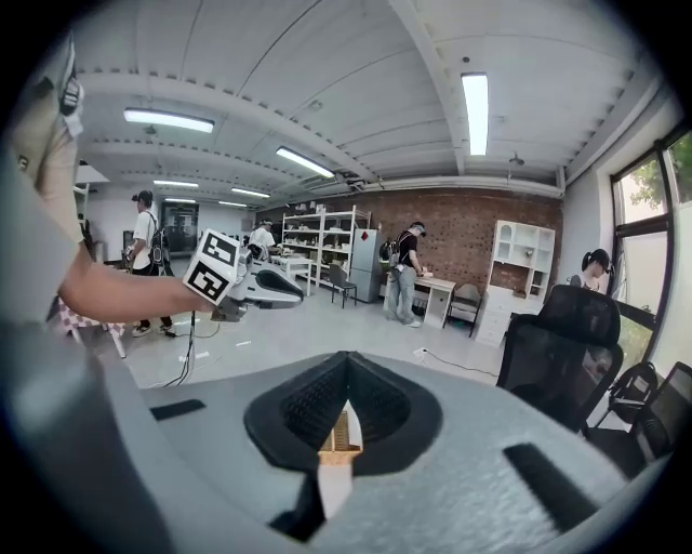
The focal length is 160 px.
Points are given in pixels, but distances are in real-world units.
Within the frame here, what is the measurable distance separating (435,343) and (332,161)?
151.38 inches

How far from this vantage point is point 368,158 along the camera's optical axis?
2.816 m

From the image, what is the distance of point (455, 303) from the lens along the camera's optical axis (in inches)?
97.30

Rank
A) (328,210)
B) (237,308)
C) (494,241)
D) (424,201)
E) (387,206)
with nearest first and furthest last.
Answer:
(237,308) < (494,241) < (424,201) < (387,206) < (328,210)

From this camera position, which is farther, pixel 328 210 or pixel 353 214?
pixel 328 210

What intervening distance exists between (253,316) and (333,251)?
2535 millimetres

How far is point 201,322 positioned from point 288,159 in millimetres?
3517

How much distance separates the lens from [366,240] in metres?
3.314

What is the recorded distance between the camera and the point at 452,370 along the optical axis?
148.4cm

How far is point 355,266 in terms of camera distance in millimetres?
3532

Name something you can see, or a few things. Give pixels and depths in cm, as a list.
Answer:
- red brick wall [476,222]: 245.6 cm

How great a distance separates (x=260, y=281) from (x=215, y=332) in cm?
219.7

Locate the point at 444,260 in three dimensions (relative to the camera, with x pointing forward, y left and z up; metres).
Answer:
(2.891, -1.868, 0.229)

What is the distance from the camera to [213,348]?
1.392 meters

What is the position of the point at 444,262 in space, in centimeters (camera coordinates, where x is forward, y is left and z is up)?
(289.4, -186.9, 18.7)

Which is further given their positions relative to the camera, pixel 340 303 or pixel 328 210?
pixel 328 210

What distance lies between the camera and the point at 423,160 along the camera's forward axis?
254.7cm

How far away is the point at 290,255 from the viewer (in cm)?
352.1
